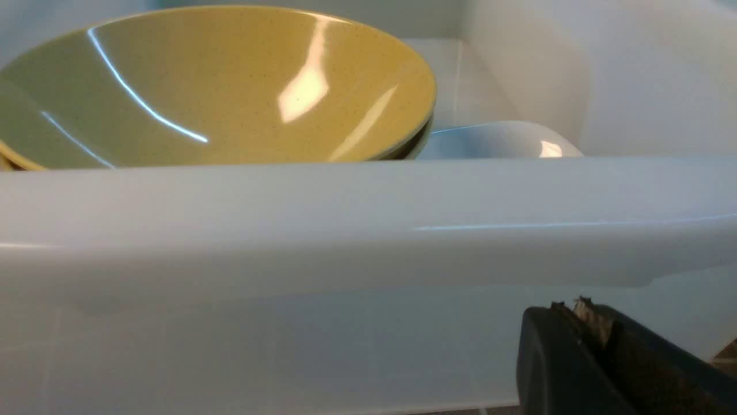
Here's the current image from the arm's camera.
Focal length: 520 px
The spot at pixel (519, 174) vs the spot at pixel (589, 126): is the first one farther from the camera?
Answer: Nope
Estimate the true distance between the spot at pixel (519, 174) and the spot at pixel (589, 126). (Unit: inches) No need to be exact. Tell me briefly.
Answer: Looks like 11 in.
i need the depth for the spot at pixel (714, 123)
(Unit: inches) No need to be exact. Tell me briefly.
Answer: Roughly 11 in.
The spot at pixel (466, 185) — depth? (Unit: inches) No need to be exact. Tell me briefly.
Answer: Around 6 in.
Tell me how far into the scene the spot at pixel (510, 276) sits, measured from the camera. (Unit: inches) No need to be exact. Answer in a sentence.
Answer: I'd estimate 5 in.
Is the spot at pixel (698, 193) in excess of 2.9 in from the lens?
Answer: Yep
